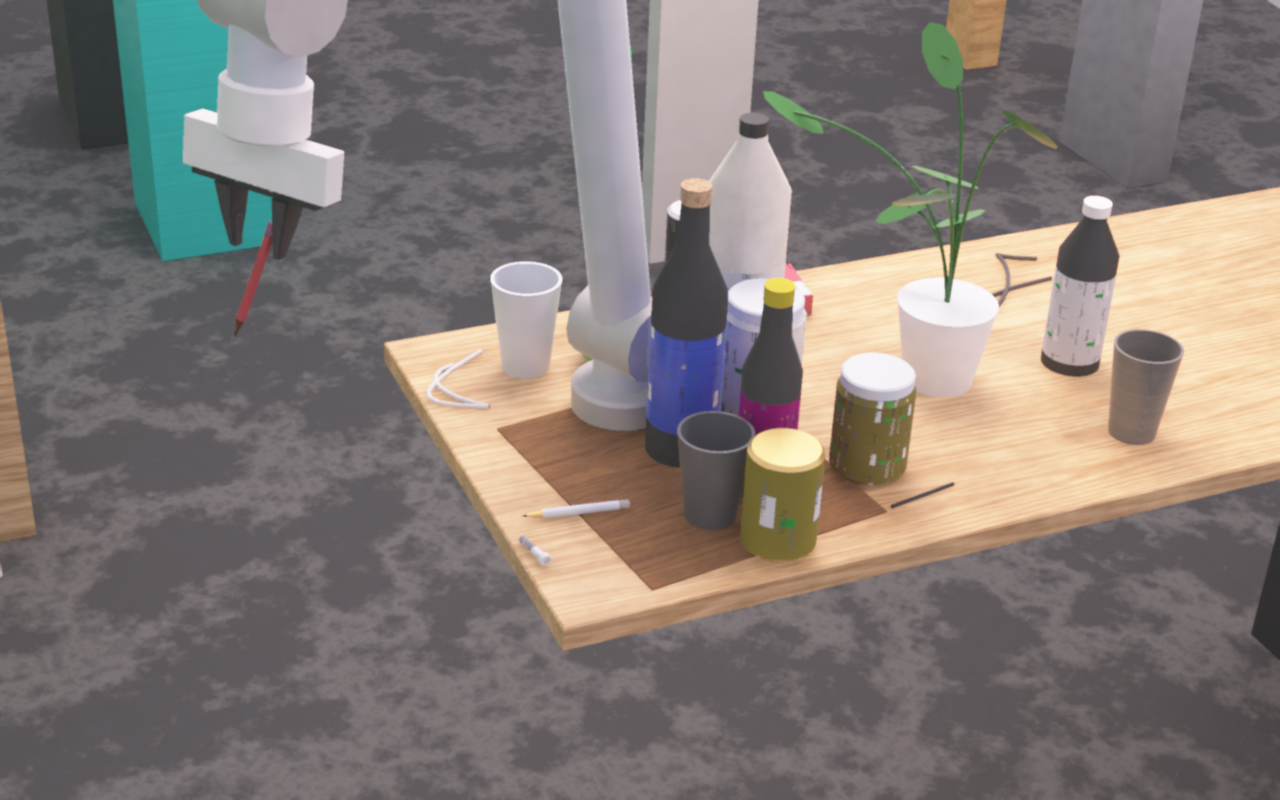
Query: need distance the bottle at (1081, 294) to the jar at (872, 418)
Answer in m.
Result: 0.35
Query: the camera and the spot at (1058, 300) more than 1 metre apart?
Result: Yep.
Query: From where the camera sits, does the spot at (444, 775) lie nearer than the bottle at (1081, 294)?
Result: Nope.
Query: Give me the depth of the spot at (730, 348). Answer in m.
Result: 2.00
